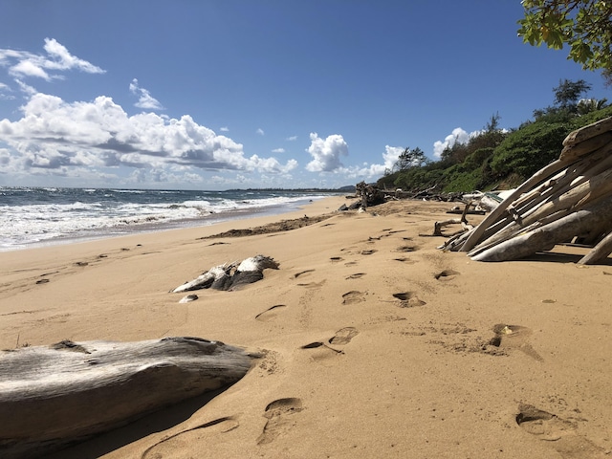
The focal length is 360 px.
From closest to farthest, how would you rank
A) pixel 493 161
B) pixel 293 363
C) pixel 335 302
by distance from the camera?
pixel 293 363
pixel 335 302
pixel 493 161

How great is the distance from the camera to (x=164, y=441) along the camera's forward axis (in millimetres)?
1825

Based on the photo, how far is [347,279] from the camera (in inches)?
171

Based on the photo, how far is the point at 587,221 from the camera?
398 centimetres

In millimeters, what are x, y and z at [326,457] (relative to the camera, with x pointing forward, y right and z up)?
(1602, 91, -1006)

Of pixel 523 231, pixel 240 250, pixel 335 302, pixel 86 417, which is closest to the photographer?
pixel 86 417

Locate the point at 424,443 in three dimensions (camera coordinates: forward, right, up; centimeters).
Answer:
(165, 54, -97)

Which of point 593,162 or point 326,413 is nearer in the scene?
point 326,413

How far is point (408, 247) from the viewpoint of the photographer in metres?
6.11

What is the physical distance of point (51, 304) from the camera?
5160 mm

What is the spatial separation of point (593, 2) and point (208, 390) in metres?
4.91

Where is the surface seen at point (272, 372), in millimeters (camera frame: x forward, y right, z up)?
(2422, -226, -954)

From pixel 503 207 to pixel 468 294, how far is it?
1885 mm

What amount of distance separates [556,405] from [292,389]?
54.4 inches

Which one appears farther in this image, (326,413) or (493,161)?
(493,161)

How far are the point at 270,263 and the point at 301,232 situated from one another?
14.8ft

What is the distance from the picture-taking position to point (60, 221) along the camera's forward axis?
17.2 metres

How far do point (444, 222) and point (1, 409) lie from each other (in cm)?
663

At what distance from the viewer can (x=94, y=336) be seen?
3.53 m

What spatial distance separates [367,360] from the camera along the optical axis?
7.95 feet

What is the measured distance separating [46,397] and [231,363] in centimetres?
103

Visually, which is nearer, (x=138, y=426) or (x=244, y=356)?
(x=138, y=426)

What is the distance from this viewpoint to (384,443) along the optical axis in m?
1.67
